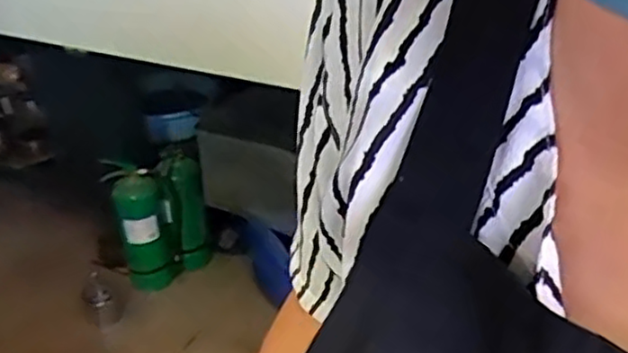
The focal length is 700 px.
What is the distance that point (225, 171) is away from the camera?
158.5 centimetres

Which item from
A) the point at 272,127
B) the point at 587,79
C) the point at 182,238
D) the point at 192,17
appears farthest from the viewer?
the point at 182,238

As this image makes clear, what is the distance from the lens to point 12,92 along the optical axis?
2073mm

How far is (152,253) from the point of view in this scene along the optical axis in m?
1.75

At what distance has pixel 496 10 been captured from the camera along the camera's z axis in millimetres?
220

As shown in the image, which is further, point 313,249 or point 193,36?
point 193,36

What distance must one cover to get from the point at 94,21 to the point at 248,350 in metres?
0.95

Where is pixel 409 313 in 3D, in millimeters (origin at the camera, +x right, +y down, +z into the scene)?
(31, 45, 229)

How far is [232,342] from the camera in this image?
64.38 inches

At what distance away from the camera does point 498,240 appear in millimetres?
222

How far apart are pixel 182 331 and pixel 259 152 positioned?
491 mm

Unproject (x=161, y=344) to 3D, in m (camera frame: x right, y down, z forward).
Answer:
(-0.367, 0.405, 1.659)

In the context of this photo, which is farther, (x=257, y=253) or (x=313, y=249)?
(x=257, y=253)

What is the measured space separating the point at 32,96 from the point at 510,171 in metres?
2.10

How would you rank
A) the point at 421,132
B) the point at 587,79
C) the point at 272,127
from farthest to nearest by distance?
the point at 272,127 → the point at 421,132 → the point at 587,79

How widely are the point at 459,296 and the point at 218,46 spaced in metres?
0.97

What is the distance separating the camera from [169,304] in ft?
5.82

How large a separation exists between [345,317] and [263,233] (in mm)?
1436

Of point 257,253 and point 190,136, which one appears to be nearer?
point 257,253

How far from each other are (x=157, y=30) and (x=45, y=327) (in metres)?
1.02

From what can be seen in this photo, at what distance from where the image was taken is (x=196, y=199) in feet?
5.94

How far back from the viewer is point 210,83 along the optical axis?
6.625ft

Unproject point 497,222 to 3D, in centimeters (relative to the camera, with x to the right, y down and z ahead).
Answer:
(5.7, 1.4, 22.2)
